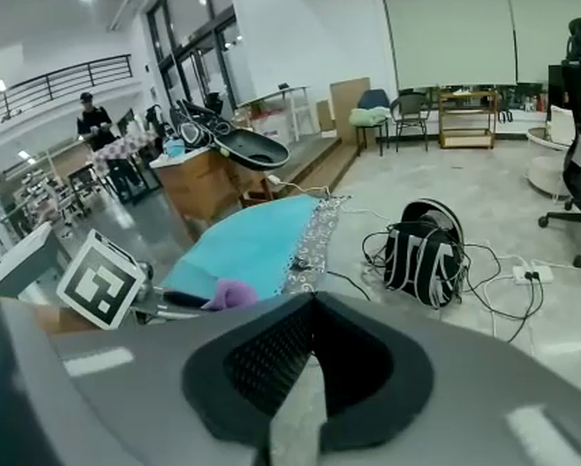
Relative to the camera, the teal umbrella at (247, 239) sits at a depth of 0.4 metres.
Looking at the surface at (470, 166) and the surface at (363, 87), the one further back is the surface at (363, 87).
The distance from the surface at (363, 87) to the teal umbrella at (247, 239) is 2.9 metres.
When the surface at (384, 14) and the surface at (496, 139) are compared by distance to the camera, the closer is the surface at (384, 14).
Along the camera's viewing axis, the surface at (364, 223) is 1.4 metres out.
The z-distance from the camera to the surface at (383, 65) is 2.0 metres.
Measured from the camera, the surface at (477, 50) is 1.3 metres away.
